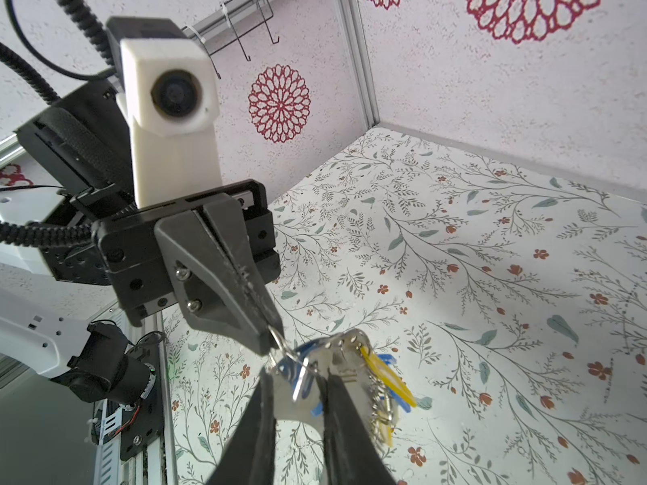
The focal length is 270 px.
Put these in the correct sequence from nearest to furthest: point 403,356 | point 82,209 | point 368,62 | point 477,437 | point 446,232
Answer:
point 82,209 < point 477,437 < point 403,356 < point 446,232 < point 368,62

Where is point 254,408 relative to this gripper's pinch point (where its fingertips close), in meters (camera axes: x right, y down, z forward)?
(-0.010, -0.005, -0.020)

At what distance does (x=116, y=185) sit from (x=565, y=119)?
60.6 cm

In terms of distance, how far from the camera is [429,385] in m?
0.337

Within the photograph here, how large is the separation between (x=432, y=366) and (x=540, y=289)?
6.47 inches

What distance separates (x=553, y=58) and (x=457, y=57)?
0.156 m

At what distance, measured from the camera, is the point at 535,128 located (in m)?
0.495

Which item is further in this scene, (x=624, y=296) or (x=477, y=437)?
(x=624, y=296)

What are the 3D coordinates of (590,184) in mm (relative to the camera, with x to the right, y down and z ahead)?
(396, -82, 439)

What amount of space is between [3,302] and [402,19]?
2.593 ft

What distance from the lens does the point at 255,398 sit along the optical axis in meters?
0.079

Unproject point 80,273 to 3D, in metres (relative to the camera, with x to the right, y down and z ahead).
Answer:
(-0.201, 0.024, 0.208)

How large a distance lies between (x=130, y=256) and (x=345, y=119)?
76.1cm

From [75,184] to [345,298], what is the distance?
0.366 m

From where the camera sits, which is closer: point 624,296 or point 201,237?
point 201,237

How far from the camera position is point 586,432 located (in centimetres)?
27.6

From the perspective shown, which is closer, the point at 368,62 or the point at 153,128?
the point at 153,128

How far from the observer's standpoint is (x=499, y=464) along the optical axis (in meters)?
0.279

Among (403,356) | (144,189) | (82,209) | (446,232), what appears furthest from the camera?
(446,232)

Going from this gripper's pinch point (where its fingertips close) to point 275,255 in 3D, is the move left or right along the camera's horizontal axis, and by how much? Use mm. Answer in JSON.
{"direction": "left", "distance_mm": 26}

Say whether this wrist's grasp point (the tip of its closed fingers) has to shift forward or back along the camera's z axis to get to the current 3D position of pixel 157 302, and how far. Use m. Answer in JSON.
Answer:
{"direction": "forward", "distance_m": 0.064}

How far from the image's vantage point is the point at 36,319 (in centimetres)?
32.2

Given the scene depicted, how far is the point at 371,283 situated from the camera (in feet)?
1.481

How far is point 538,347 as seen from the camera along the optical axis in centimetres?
32.9

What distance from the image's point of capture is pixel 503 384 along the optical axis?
1.041 ft

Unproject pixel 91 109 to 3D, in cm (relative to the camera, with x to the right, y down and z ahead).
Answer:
(-15.0, -8.0, 16.1)

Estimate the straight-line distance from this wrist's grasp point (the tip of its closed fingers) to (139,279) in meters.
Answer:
0.110
